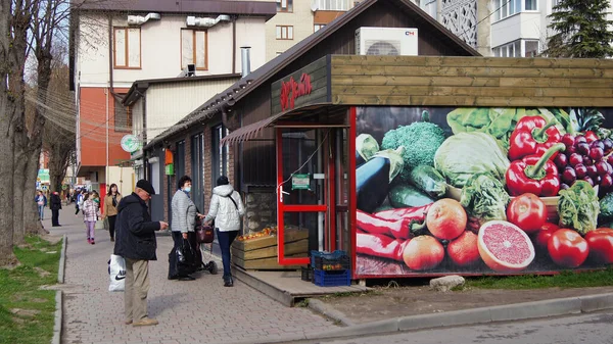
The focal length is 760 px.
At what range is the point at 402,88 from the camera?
37.0ft

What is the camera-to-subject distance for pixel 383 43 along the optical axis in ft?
50.4

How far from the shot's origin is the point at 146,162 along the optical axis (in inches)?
1230

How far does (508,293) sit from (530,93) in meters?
3.13

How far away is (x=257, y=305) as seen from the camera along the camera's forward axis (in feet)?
35.6

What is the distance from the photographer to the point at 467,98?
11461 millimetres

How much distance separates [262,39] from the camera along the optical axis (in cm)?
4069

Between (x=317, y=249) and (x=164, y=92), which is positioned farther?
(x=164, y=92)

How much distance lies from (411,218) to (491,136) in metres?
1.81

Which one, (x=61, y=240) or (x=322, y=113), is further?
(x=61, y=240)

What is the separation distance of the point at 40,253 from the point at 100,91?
19.0 m

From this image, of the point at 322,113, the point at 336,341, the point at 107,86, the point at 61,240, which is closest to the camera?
the point at 336,341

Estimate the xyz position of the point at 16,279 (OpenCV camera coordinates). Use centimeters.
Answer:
(-522, 193, 1373)

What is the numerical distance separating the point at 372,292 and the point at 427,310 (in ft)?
4.98

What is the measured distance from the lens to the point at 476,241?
11523 mm

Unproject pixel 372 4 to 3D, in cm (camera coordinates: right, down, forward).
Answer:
(144, -365, 1662)

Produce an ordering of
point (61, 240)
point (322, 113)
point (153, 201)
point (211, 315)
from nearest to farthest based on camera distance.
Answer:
point (211, 315)
point (322, 113)
point (61, 240)
point (153, 201)

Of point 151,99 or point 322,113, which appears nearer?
point 322,113

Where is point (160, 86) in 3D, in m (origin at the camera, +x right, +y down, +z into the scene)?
(-5.62, -3.31, 29.44)

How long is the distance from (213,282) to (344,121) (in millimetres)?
3902

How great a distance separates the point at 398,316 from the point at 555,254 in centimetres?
372

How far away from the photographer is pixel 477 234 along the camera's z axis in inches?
454

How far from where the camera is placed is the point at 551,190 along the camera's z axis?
11727mm
